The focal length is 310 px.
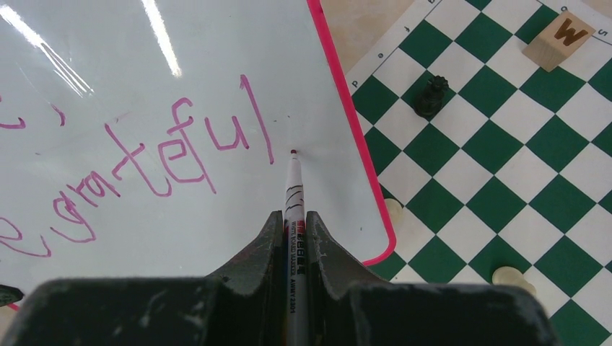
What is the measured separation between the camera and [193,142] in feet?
0.636

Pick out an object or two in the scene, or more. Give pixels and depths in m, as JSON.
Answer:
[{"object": "lettered wooden block", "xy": [559, 40], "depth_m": 0.253}, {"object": "white marker", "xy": [295, 194], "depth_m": 0.150}]

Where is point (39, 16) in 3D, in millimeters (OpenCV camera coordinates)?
(-127, -76, 147)

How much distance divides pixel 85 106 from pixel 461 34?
1.043ft

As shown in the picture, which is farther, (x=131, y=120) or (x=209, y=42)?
(x=131, y=120)

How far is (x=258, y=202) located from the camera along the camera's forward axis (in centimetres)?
22.3

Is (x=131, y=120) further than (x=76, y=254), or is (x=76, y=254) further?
(x=76, y=254)

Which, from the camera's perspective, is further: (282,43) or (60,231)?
(60,231)

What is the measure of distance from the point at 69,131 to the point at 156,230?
0.088 meters

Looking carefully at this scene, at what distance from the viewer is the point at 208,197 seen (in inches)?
8.60

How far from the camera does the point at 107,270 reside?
0.257 m

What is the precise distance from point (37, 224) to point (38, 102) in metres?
0.105

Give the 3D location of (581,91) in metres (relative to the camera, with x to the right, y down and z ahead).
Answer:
(0.243, -0.074, 0.272)

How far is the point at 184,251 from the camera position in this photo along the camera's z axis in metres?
0.249

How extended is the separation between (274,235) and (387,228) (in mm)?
163

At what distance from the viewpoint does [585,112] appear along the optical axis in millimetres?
270

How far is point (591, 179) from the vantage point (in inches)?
10.38

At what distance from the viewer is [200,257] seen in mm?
254
